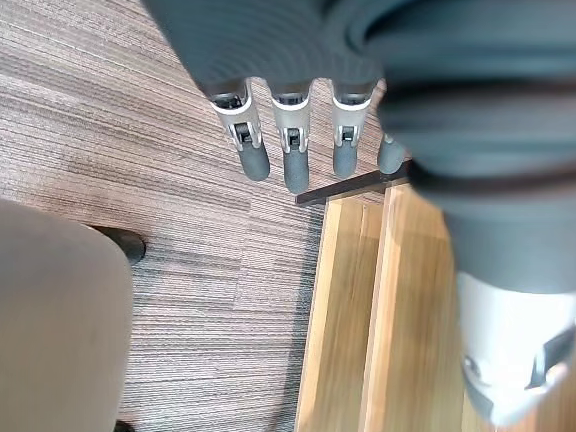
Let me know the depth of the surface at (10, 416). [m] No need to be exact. It's roughly 0.12 m from the lens.
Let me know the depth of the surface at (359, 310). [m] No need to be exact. It's roughly 0.60 m from the lens.
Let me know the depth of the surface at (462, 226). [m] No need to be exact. It's roughly 0.06 m from the lens.
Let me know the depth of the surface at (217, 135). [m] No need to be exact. It's roughly 0.62 m from the lens.
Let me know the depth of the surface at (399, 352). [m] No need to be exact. It's roughly 0.41 m from the lens.
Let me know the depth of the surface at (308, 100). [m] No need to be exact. It's roughly 0.12 m from the lens.
